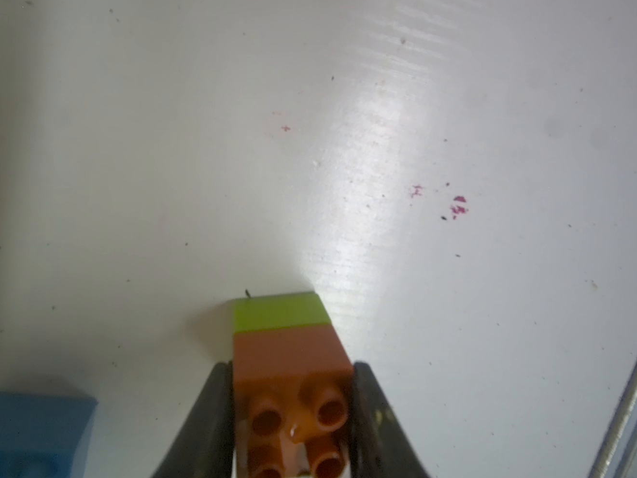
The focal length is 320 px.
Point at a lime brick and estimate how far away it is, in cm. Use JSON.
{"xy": [279, 317], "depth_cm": 10.1}
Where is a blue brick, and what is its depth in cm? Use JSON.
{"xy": [20, 435], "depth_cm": 9.2}
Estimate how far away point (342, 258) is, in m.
0.115
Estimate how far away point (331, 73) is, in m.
0.101
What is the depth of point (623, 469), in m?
0.181
